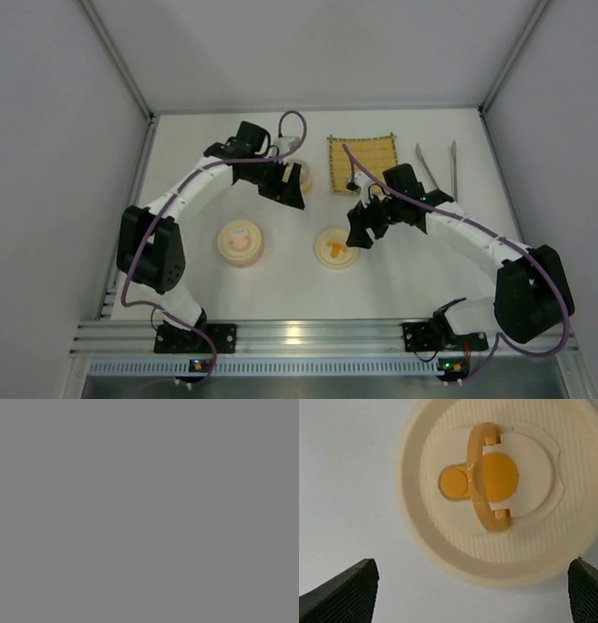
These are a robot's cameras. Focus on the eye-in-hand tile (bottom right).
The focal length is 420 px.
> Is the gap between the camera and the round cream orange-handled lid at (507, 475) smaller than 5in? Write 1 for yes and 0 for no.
0
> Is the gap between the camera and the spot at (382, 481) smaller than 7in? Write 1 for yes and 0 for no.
0
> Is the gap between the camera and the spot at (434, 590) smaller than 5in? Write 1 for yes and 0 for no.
0
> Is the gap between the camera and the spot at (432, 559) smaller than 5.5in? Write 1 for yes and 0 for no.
0
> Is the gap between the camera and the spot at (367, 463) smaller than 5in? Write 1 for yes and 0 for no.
0
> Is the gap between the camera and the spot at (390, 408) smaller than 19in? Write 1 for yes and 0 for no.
1
